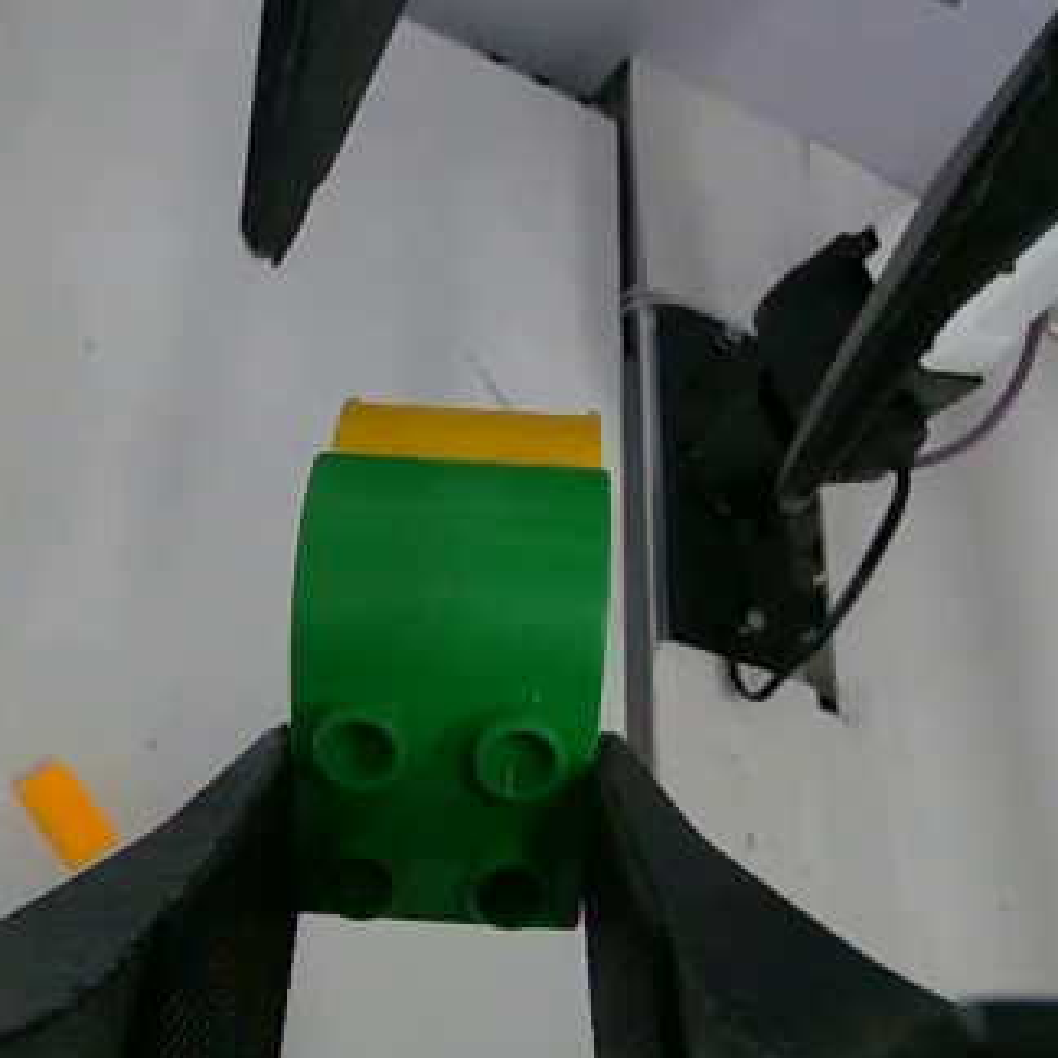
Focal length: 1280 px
[request] how wide is the green rounded brick, more than 20mm?
[reply] Yep
[request] What does the green rounded brick measure lengthwise? Roughly is fine.
[reply] Around 49mm
[request] Along the viewing direction, how far away is the green rounded brick? Roughly is fine.
[reply] Around 128mm
